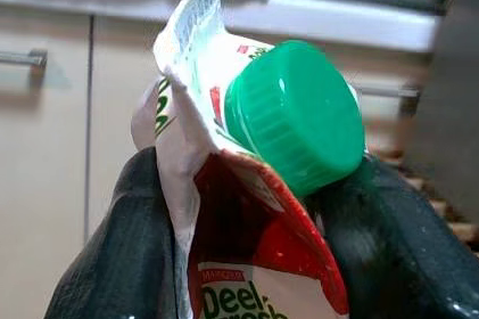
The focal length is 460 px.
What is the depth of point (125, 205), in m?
0.073
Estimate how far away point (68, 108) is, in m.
0.513
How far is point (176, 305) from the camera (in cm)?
7.5
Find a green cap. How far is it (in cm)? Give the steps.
Location: (290, 108)
Endpoints: (248, 65), (352, 170)
Size in pixels = √((352 − 248)² + (170 − 65)²) = 148 px
Actual size ≈ 2.4 cm
Depth = focal length × actual size ÷ size in pixels = 460 × 2.4 ÷ 148 = 7.5 cm
